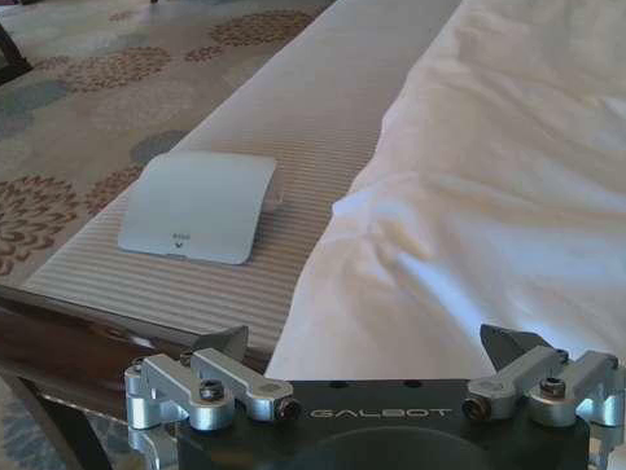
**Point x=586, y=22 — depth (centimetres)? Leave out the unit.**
60.7

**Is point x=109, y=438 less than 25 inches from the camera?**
no

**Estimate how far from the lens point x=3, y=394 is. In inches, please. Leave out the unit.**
43.1

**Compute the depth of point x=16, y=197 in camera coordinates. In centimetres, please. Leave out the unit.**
167.6

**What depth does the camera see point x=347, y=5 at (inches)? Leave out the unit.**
54.5

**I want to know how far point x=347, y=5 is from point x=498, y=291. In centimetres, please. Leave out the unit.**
126.7

